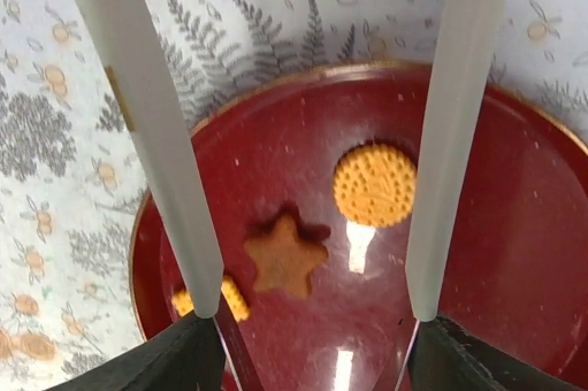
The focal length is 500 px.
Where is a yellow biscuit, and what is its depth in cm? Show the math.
Pixel: (375, 175)
Opposite edges: (369, 226), (379, 143)
Span in the image = √((379 − 369)² + (226 − 143)²) = 84 px
Real span ≈ 4.7 cm
Distance = focal length × real span ÷ span in the image = 500 × 4.7 ÷ 84 = 28.0 cm
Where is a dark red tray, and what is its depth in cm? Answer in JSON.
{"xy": [541, 274], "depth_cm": 30.2}
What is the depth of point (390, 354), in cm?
34.3
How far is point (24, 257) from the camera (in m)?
0.344
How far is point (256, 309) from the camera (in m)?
0.339
